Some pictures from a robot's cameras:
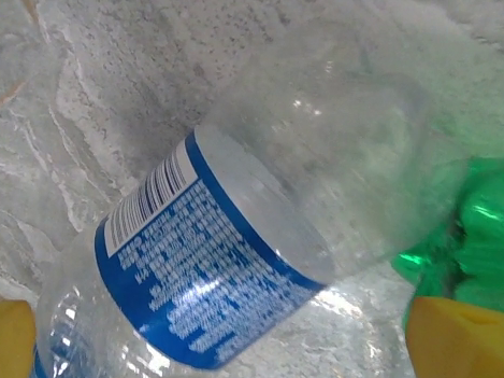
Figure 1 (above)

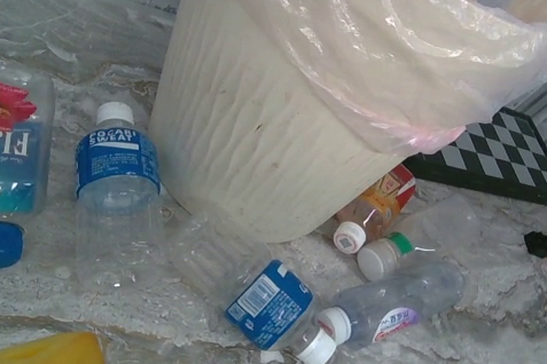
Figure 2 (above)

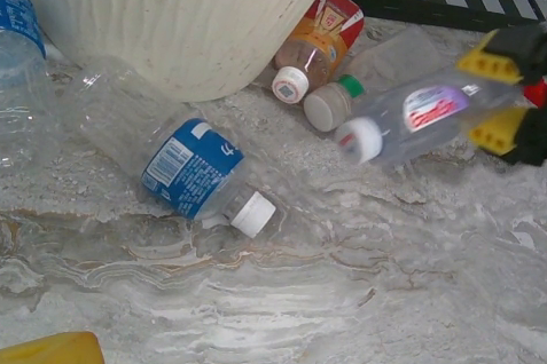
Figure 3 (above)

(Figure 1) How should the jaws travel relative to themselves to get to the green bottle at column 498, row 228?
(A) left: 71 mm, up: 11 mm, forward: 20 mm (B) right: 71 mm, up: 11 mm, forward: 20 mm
B
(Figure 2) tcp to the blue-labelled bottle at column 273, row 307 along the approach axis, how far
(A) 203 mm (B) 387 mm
A
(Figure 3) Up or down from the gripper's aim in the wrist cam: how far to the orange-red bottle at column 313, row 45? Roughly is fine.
up: 12 mm
